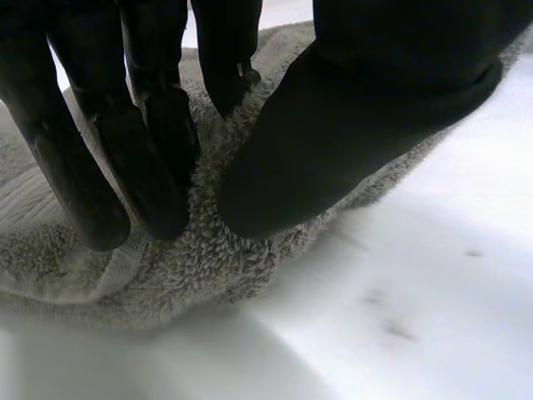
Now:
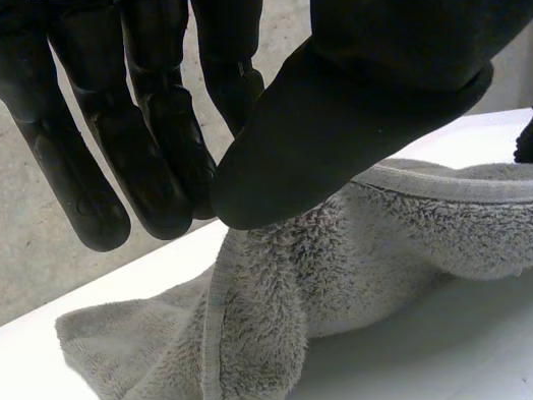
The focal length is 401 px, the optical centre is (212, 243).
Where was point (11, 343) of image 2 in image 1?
out of view
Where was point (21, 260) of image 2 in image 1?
out of view
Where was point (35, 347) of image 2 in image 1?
out of view
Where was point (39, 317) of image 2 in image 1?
out of view
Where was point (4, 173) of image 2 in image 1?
out of view
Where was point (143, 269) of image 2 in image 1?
out of view
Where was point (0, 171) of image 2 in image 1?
out of view
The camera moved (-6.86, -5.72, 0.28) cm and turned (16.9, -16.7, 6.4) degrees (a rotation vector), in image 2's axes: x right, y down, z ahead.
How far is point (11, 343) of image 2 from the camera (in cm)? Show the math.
Same point in image 1: out of view, so can't triangulate
Depth ~ 54.5 cm
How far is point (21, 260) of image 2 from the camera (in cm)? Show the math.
Same point in image 1: out of view, so can't triangulate
Depth ~ 62.0 cm
